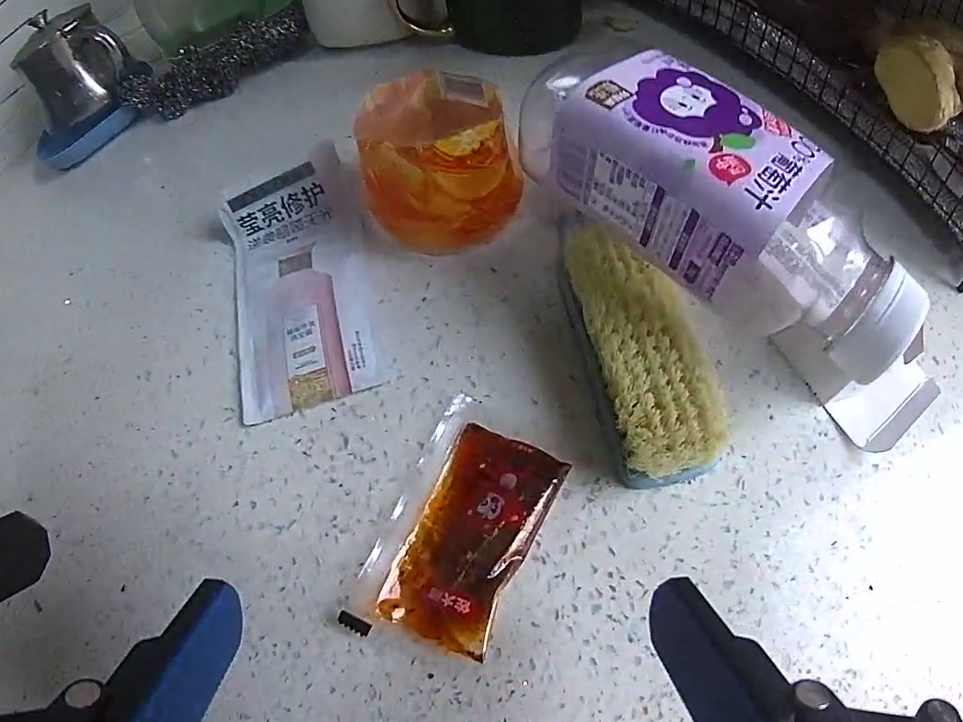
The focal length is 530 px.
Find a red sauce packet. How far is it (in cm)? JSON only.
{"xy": [473, 538], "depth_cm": 15.4}
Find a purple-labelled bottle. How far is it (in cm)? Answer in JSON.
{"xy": [692, 185], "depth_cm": 11.2}
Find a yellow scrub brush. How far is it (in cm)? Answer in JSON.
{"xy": [645, 357], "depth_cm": 14.7}
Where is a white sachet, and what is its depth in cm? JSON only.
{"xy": [301, 301], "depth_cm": 19.9}
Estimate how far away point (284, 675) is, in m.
0.151
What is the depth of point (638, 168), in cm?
12.0
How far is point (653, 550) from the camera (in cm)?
14.9
